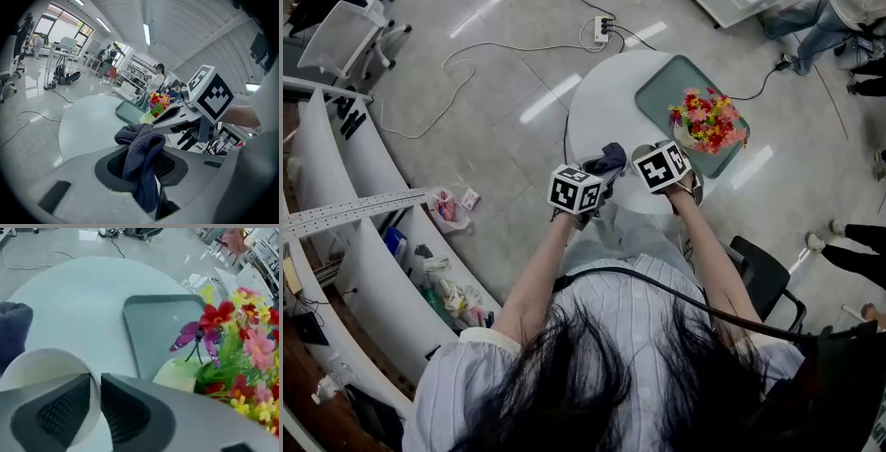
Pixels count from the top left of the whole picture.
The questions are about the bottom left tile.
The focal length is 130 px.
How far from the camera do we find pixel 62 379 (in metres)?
0.09

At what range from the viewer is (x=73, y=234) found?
41.09 inches

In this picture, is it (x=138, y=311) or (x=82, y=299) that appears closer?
(x=82, y=299)

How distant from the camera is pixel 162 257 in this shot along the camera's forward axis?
1511 millimetres

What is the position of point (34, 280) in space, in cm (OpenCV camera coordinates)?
(-20.0, -11.1, 17.3)

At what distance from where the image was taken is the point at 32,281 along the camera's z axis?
170mm

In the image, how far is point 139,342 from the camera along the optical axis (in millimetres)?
227

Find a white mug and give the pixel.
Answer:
(42,372)

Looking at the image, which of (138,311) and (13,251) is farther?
(13,251)

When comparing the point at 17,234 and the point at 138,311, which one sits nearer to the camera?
the point at 138,311

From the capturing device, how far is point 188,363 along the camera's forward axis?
16.9cm

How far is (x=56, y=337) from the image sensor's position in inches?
6.72

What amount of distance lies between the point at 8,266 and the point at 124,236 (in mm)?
1501

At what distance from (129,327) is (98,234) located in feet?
5.52

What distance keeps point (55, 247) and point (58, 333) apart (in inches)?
54.04

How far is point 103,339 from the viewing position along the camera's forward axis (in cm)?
20.3

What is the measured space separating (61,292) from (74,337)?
0.313 feet

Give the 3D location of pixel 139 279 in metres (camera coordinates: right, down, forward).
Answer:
(0.007, -0.137, 0.281)
